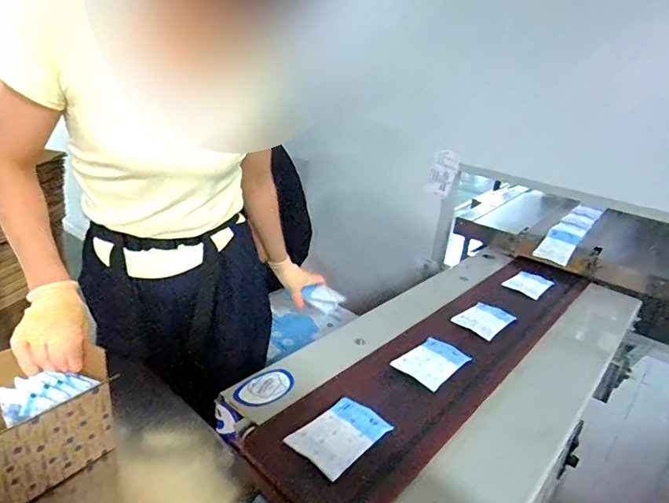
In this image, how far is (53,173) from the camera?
0.949 metres

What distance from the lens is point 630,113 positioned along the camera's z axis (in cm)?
74.2

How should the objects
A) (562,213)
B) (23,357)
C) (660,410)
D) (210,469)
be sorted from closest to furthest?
(23,357) < (210,469) < (660,410) < (562,213)

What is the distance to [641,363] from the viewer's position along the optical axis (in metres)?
1.226

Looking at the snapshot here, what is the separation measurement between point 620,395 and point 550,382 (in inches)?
8.16

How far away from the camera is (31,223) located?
67.8 centimetres

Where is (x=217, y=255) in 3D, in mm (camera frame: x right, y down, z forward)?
(-215, 8, 837)

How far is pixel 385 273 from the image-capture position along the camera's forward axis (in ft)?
5.577

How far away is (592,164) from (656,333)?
1.898ft

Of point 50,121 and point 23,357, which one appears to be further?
point 50,121

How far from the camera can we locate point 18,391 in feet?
1.970

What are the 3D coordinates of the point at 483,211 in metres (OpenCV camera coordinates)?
(0.812, -0.221, 2.480)

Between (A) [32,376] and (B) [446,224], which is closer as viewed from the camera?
(A) [32,376]

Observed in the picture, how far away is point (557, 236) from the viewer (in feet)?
4.249

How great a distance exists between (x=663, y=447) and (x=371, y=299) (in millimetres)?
1006

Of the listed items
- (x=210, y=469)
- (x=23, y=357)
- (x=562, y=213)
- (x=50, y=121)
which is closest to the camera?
(x=23, y=357)

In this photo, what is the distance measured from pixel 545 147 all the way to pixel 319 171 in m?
0.737

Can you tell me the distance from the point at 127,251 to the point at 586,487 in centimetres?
154.7

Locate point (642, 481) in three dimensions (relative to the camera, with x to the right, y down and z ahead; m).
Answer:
(0.941, 0.702, 1.388)

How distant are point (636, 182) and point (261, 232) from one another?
2.876 ft

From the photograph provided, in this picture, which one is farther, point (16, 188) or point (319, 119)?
point (319, 119)

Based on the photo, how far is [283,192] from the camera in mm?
1642

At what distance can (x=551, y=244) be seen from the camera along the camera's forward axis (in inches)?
49.42
